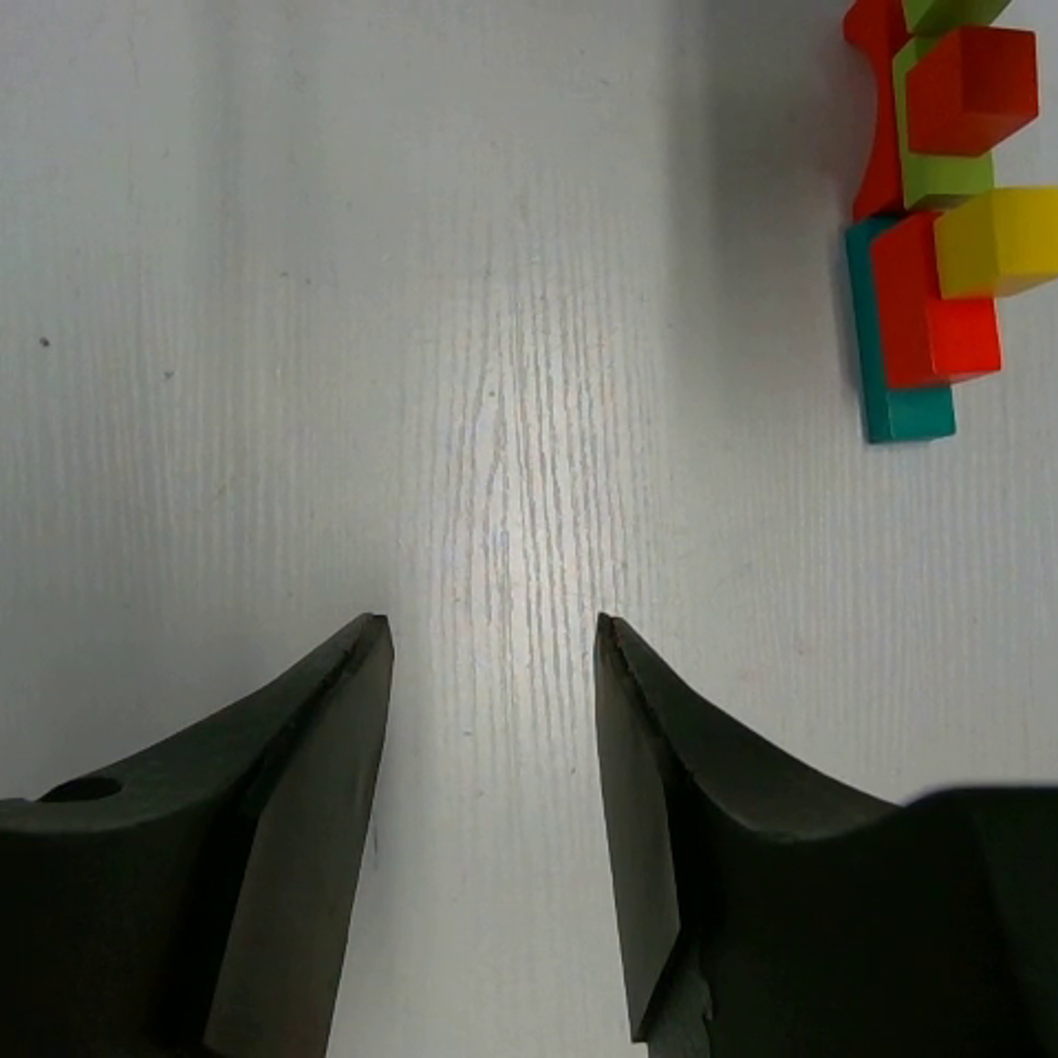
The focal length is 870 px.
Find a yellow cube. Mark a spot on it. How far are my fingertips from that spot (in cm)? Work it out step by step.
Where the fingertips would meet: at (490, 638), depth ≈ 14.9 cm
Yellow cube: at (1003, 243), depth ≈ 23.7 cm
Ahead = object depth - fingertip depth = 23.7 - 14.9 = 8.8 cm
Right of the fingertips ≈ 13.8 cm
Down from the fingertips ≈ -9.9 cm
Straight-line distance = √(ahead² + right² + down²) = √(8.8² + 13.8² + (-9.9)²) = 19.1 cm
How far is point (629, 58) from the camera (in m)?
0.283
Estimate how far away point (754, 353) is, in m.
0.288
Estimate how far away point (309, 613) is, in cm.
25.6
